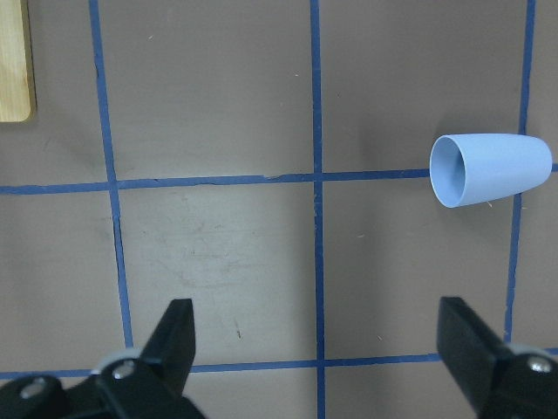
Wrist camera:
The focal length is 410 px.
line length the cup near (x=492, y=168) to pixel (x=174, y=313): 37.6 centimeters
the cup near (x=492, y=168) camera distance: 40.8 centimeters
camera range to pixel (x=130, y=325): 50.4 centimeters
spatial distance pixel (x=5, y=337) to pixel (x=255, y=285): 31.7 centimeters
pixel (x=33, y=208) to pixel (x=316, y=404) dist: 42.4 centimeters
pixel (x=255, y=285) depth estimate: 49.9 centimeters
